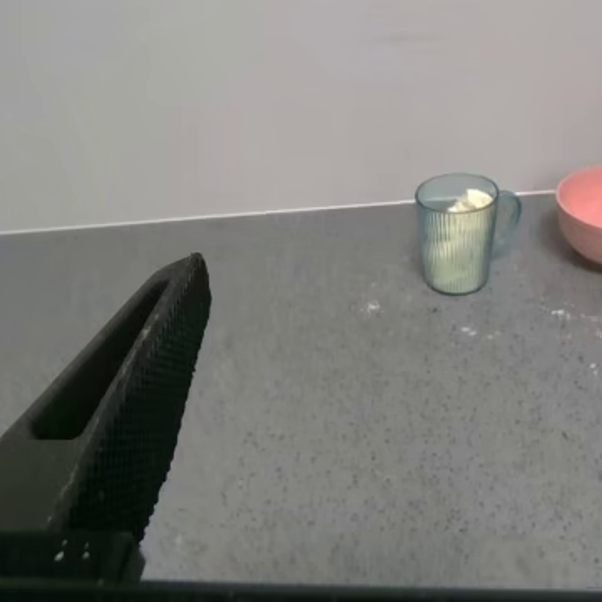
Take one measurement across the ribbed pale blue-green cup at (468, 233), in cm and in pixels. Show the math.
True size ≈ 12.6 cm
Endpoints: (468, 174), (468, 293)
Apparent size = 293 − 174 = 119 px
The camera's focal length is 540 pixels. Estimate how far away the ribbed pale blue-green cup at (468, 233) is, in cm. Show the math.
Depth = focal length × true size ÷ apparent size = 540 × 12.6 ÷ 119 = 57.2 cm
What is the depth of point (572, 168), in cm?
71.6
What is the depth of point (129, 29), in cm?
64.6
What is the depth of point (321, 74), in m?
0.67
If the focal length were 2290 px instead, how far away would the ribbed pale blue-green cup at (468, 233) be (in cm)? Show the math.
Depth = focal length × true size ÷ apparent size = 2290 × 12.6 ÷ 119 = 242.5 cm
